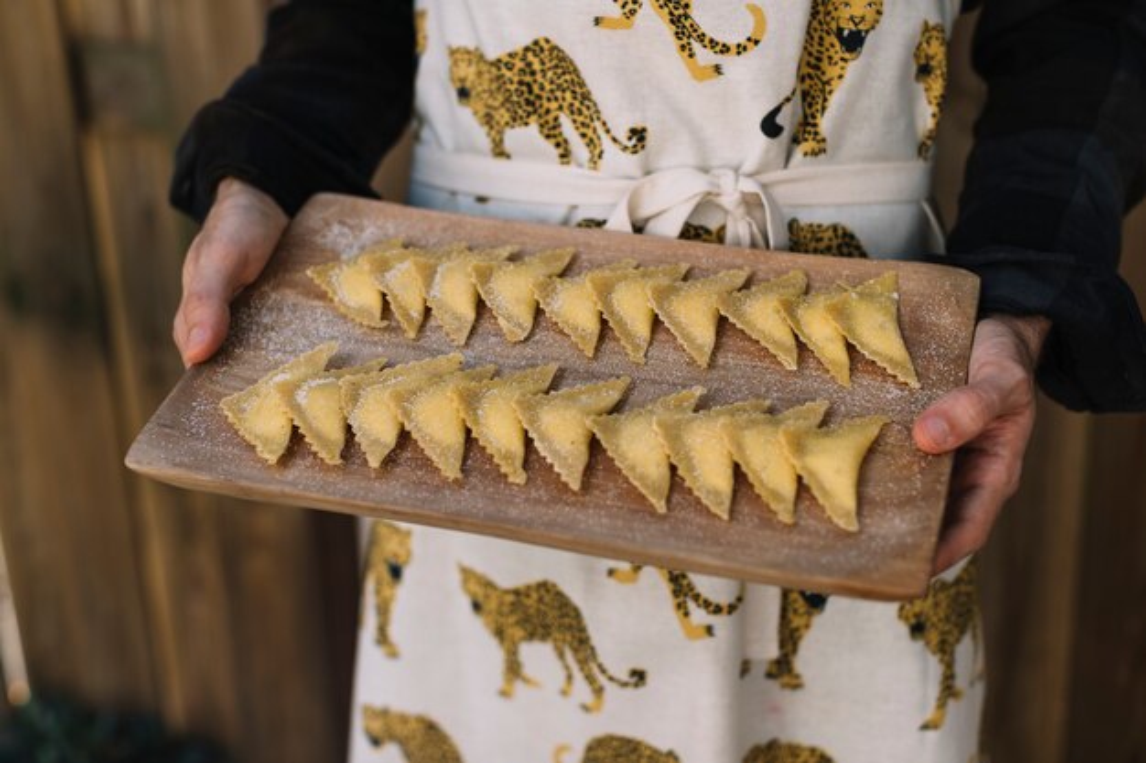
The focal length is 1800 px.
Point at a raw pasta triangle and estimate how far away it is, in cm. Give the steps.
Position in the image: (643, 443)
Opposite edges: (637, 489), (650, 403)
Size in pixels = √((650 - 637)² + (489 - 403)²) = 87 px
Physical size ≈ 4.8 cm
Distance = focal length × physical size / size in pixels = 1800 × 4.8 / 87 = 99.3 cm
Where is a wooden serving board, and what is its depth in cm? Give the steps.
Position in the image: (603, 496)
Opposite edges: (193, 372), (947, 460)
Size in pixels = √((947 - 193)² + (460 - 372)²) = 759 px
Physical size ≈ 43.4 cm
Distance = focal length × physical size / size in pixels = 1800 × 43.4 / 759 = 102.9 cm
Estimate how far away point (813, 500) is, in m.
0.980
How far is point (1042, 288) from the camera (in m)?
1.046
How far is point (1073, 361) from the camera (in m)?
1.069
